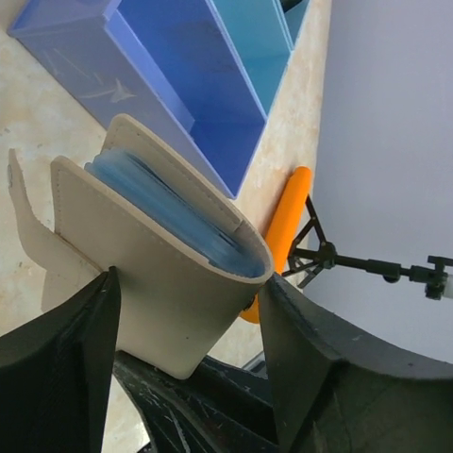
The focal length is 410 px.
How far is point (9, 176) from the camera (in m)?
0.20
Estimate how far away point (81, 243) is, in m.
0.14
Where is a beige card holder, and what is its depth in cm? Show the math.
Pixel: (183, 297)
Edges: (51, 182), (227, 328)
Size in the image = √((227 - 51)² + (328 - 182)²) = 229 px
Actual size ≈ 7.3 cm
Distance from the camera = focal length × actual size / size in the image = 410 × 7.3 / 229 = 13.1 cm
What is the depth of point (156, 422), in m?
0.18
